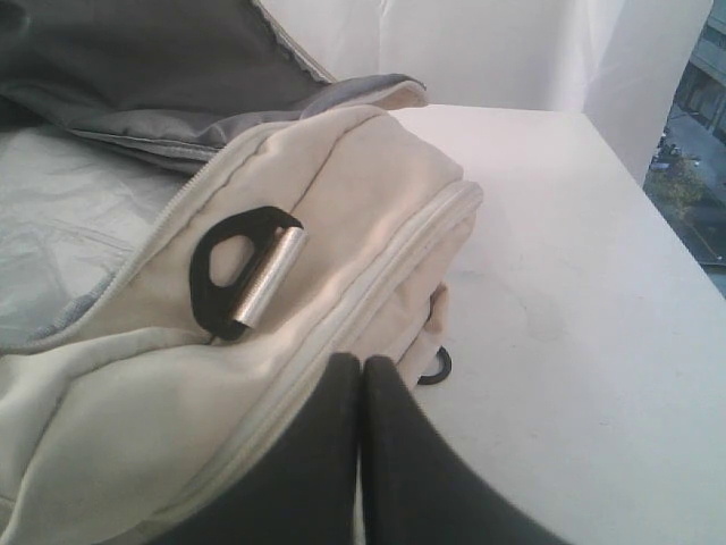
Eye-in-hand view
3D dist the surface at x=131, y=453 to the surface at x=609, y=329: 33 centimetres
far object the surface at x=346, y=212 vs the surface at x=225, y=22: The surface at x=225, y=22
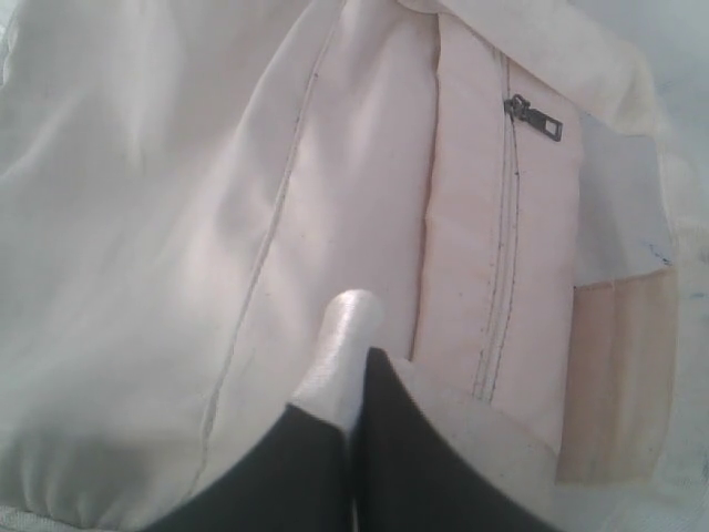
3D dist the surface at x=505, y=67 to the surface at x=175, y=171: 18 centimetres
